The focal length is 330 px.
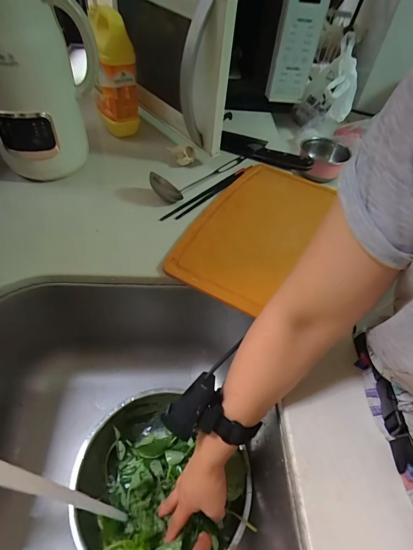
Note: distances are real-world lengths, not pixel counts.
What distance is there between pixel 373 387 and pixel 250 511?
240 mm

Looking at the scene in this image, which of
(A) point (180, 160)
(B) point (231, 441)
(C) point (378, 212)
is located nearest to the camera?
(C) point (378, 212)

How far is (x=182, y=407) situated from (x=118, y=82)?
62.8 centimetres

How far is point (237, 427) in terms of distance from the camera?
360mm

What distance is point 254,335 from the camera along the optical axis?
33.7 centimetres

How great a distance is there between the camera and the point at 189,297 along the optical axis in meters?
0.531

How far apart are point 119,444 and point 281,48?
0.944 metres

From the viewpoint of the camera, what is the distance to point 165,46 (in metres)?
0.656

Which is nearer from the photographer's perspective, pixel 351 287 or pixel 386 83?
pixel 351 287

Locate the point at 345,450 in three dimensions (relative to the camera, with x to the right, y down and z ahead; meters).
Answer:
(0.148, 0.187, 0.352)

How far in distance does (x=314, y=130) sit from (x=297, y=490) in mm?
853

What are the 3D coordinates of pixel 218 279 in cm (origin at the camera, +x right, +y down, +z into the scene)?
(1.8, 0.7, 48.0)

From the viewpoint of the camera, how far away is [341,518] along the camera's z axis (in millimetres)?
313

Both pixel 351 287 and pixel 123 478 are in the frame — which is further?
pixel 123 478

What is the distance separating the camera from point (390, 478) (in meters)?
0.335

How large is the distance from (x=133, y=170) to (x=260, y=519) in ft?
2.121

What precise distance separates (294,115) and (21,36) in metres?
0.760

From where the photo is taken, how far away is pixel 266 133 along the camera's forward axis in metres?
0.953

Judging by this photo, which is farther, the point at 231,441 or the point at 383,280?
the point at 231,441

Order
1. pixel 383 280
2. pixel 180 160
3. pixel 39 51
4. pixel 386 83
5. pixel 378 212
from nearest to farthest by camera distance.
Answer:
1. pixel 378 212
2. pixel 383 280
3. pixel 39 51
4. pixel 180 160
5. pixel 386 83

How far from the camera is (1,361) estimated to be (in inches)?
20.41

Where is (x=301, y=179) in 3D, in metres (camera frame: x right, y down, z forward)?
(0.203, -0.204, 0.699)

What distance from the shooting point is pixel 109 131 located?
735 millimetres
